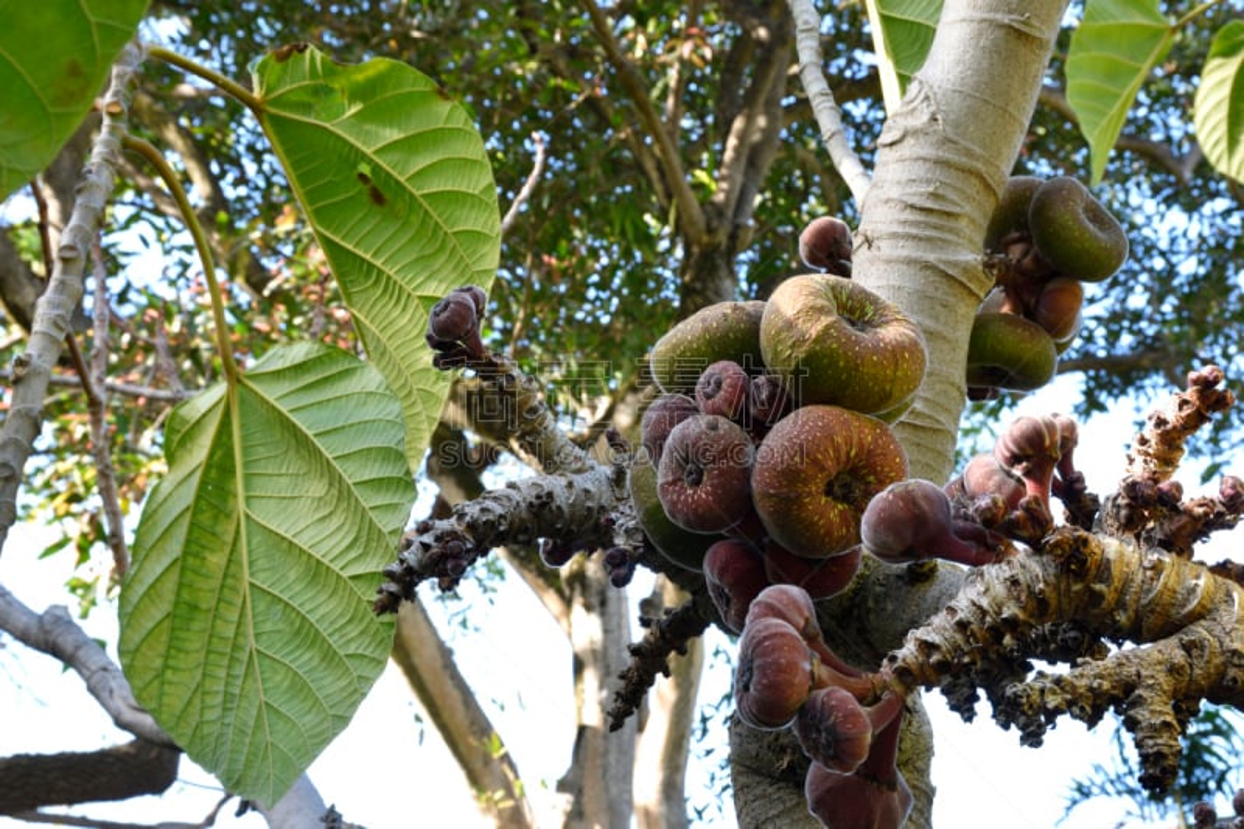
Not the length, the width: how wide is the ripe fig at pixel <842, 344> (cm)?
Best guess: 4.7 cm.
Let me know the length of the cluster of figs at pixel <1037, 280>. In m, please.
It's about 0.079 m long.
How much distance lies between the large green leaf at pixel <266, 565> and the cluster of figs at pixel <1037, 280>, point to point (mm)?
I get 288 mm.
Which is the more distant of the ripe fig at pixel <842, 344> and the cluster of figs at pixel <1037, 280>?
The cluster of figs sits farther back.
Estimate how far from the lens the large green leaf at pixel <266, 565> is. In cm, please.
Estimated at 66.5 cm.
